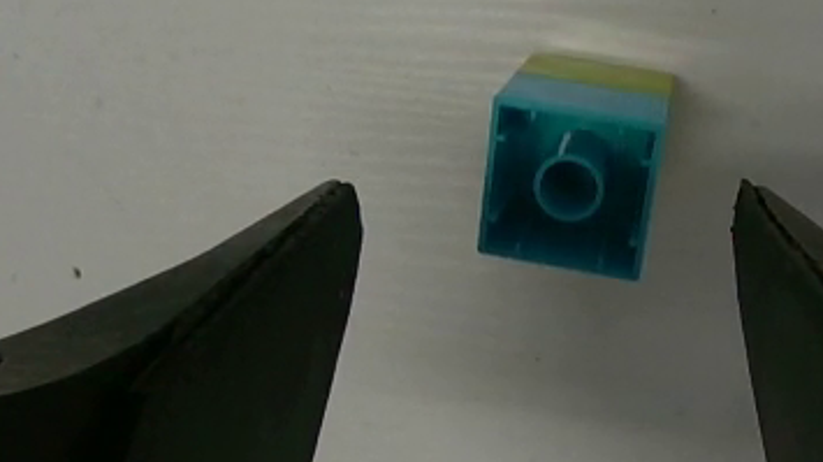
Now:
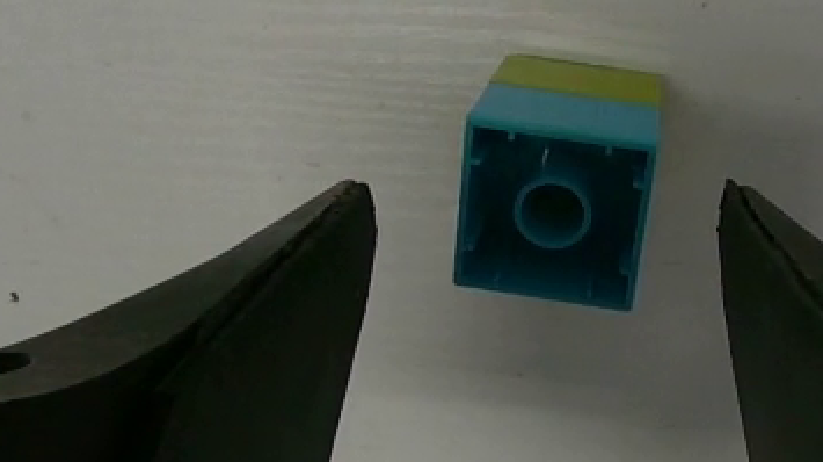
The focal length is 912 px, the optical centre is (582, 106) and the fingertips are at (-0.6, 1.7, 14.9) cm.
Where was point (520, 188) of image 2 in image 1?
[540, 164]
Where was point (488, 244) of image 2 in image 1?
[510, 216]
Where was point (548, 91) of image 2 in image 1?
[568, 80]
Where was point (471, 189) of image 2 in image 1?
[496, 163]
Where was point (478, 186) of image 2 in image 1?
[502, 162]
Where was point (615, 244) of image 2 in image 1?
[625, 218]
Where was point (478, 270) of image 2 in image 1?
[501, 239]
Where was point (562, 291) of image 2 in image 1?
[576, 260]
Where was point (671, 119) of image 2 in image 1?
[682, 117]
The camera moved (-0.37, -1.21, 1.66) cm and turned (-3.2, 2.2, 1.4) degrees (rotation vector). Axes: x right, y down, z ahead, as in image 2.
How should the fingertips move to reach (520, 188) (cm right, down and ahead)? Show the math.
Match in image 1: (540, 164)
Lens distortion: small
Corrected for the turn = (540, 164) rotated by (3.2, -2.2, -1.4) degrees = (506, 115)
Disparity in y = 115 − 188 = -73 px
Pixels from centre = 115 − 106 = 9 px
Depth = (focal length × move down − pixels from centre × move ahead) ÷ disparity = (912 × (-1.21) − 9 × 1.66) ÷ (-73) = (-1103.52 − 14.94) ÷ (-73) = -1118.46 ÷ (-73) = 15.3 cm
Right of the camera = (x − centre x) × depth ÷ focal length = (520 − 582) × 15.3 ÷ 912 = -1.0 cm
Down from the camera = (y − centre y) × depth ÷ focal length = (188 − 106) × 15.3 ÷ 912 = 1.4 cm
From the fingertips = (right, down, depth) − fingertips = (-1.0, 1.4, 15.3) − (-0.6, 1.7, 14.9) = (-0.4, -0.3, 0.4) cm
Between the fingers? yes
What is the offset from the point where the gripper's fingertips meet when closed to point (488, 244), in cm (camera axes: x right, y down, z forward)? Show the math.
Match in image 1: (510, 216)
Lens distortion: small
Corrected for the turn = (510, 216) rotated by (3.2, -2.2, -1.4) degrees = (477, 167)
Disparity in y = 167 − 244 = -77 px
Pixels from centre = 167 − 106 = 61 px
Depth = (focal length × move down − pixels from centre × move ahead) ÷ disparity = (912 × (-1.21) − 61 × 1.66) ÷ (-77) = (-1103.52 − 101.26) ÷ (-77) = -1204.78 ÷ (-77) = 15.6 cm
Right of the camera = (x − centre x) × depth ÷ focal length = (488 − 582) × 15.6 ÷ 912 = -1.6 cm
Down from the camera = (y − centre y) × depth ÷ focal length = (244 − 106) × 15.6 ÷ 912 = 2.4 cm
From the fingertips = (right, down, depth) − fingertips = (-1.6, 2.4, 15.6) − (-0.6, 1.7, 14.9) = (-1.0, 0.7, 0.7) cm
Between the fingers? yes
